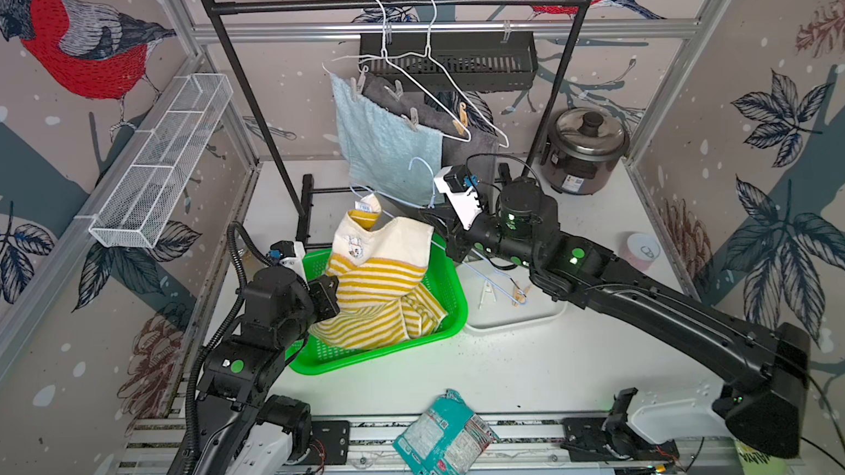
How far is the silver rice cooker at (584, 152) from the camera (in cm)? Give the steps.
Endpoints: (578, 196), (591, 107)
True span ≈ 23.7 cm
Apparent span = √((591 − 578)² + (196 − 107)²) = 90 px
Focal length ≈ 400 px
Depth = focal length × true span / apparent span = 400 × 23.7 / 90 = 105.3 cm
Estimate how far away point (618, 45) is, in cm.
100.0
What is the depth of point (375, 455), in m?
0.74
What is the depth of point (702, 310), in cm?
45.3
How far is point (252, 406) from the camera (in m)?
0.49
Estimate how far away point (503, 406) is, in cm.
79.6
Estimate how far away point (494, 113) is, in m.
1.18
